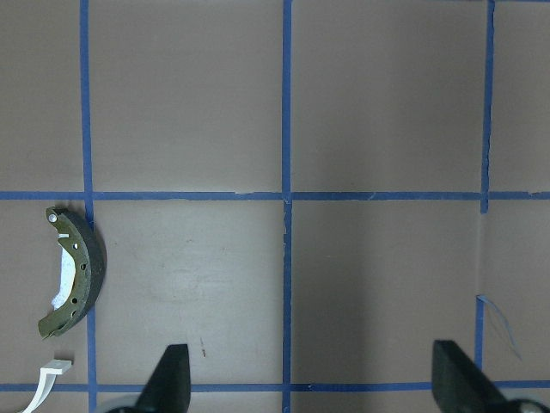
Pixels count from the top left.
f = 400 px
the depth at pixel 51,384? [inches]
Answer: ~19.1in.
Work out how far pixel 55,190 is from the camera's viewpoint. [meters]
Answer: ~0.482m.
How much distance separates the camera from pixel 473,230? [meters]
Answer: ~0.492m.
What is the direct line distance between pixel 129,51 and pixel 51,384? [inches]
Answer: ~16.3in.
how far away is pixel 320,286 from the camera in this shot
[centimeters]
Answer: ~49.3cm.
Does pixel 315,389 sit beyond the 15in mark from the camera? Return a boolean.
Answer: True
